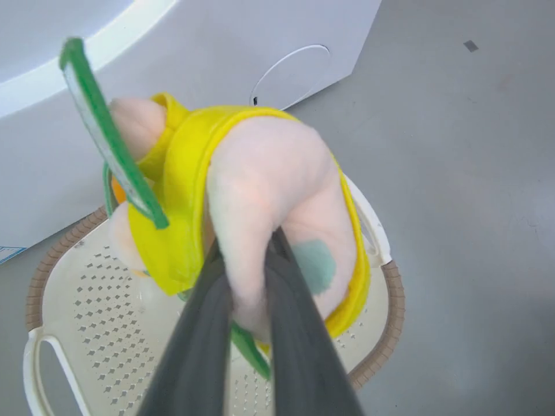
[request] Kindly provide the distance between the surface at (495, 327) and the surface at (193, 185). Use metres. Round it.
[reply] About 0.45 m
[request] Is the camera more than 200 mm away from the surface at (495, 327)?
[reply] Yes
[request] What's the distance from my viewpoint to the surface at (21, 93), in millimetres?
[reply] About 181 mm
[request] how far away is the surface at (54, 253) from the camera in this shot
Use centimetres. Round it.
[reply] About 25 cm
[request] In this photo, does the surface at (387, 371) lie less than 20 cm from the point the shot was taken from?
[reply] No
